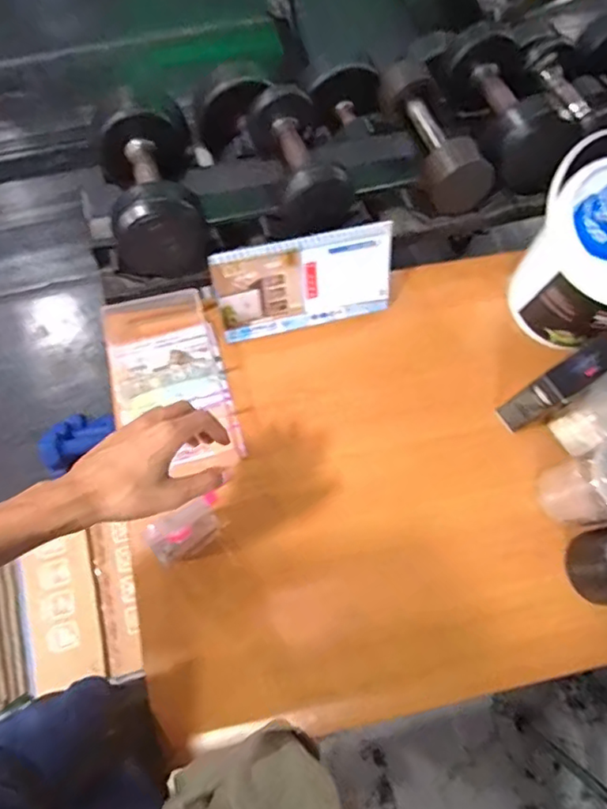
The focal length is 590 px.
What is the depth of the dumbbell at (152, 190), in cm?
82.7
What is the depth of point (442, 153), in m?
0.865
